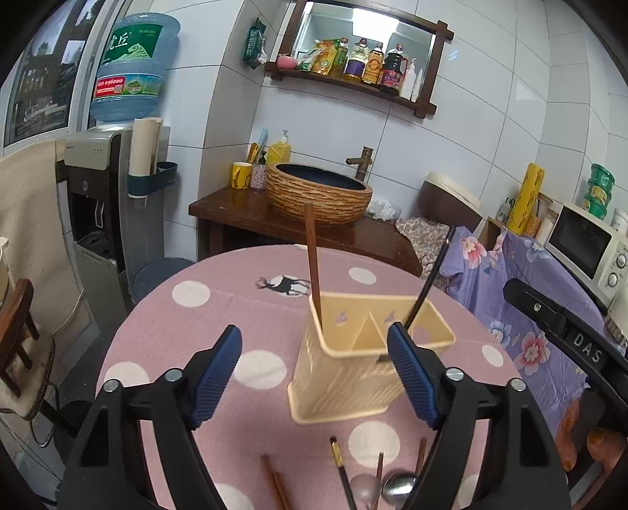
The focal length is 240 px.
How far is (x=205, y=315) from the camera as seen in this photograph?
13.83 inches

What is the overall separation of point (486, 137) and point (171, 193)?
1.426 metres

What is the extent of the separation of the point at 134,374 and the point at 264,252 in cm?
39.4

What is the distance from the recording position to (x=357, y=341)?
251mm

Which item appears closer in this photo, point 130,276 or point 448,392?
point 448,392

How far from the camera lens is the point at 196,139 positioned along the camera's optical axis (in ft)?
2.150

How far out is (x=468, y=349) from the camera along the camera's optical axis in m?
0.414

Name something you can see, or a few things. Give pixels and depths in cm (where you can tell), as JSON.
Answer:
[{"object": "water dispenser", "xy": [105, 196]}, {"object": "cream slotted utensil holder", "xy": [353, 377], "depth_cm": 19.0}, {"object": "pink dotted table", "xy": [258, 369], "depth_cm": 29.6}, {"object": "brown chopstick", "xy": [311, 259], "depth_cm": 19.7}, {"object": "woven basin", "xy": [318, 196], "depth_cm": 68.2}, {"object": "black gold-tipped chopstick", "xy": [341, 467], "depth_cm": 19.5}]

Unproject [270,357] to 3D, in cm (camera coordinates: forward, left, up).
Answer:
(31.8, 6.3, -13.3)

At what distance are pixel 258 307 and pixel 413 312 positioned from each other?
25.7 centimetres

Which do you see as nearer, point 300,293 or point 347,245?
point 300,293

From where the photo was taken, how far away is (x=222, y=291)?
411 millimetres

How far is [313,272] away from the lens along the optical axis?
20.0 cm

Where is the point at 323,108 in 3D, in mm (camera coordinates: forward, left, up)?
(910, -37, 687)

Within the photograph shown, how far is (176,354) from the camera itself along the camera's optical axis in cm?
27.3

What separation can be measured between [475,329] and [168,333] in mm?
641

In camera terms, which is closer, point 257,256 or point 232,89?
point 257,256

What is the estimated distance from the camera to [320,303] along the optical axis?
0.209 m
